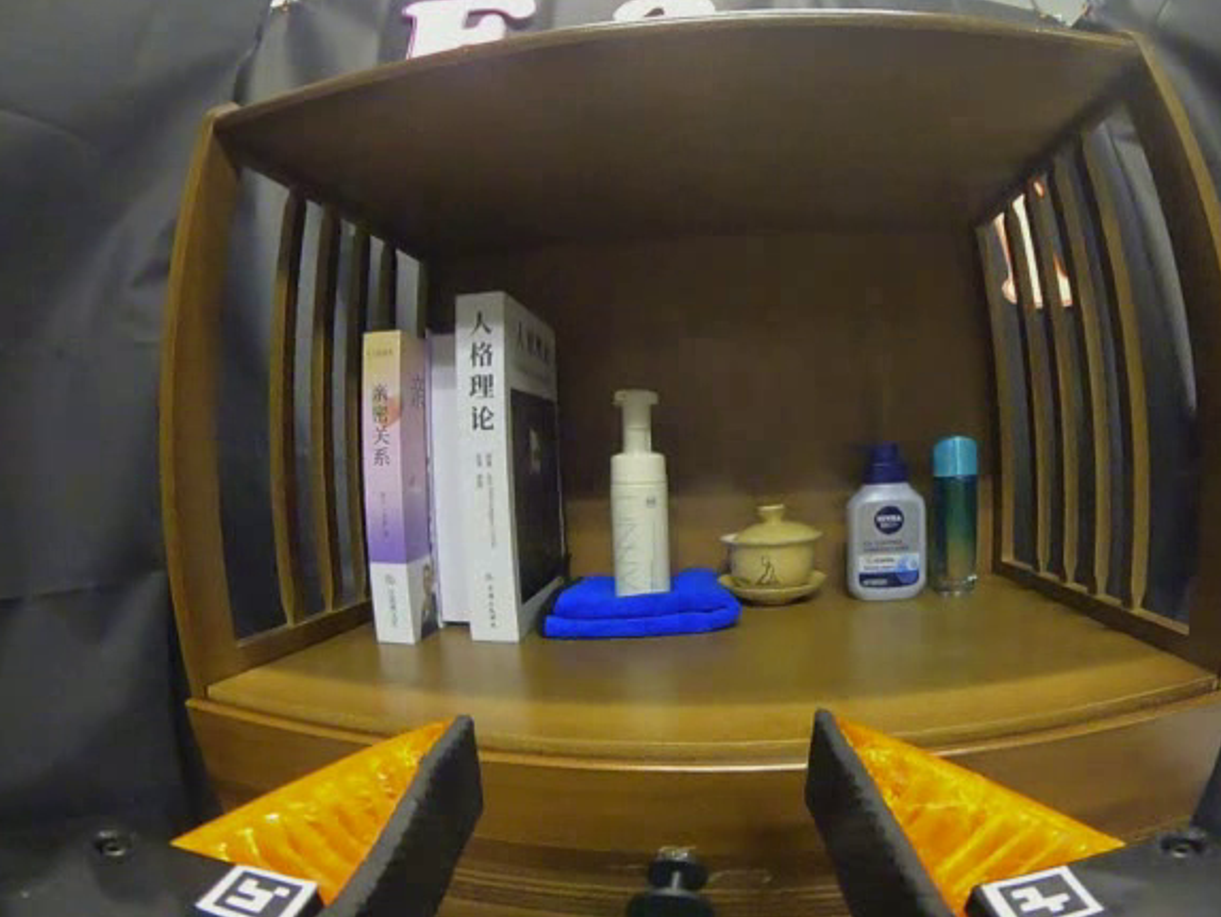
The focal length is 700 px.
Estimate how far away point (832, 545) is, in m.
0.608
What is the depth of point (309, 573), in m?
0.434
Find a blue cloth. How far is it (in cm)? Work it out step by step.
Pixel: (696, 607)
Opposite edges: (552, 610), (735, 597)
Span in the image = √((735 − 552)² + (610 − 597)²) = 183 px
Real span ≈ 12.4 cm
Depth = focal length × real span ÷ span in the image = 700 × 12.4 ÷ 183 = 47.4 cm
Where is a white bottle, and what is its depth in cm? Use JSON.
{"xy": [639, 505], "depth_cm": 52.0}
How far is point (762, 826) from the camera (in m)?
0.252
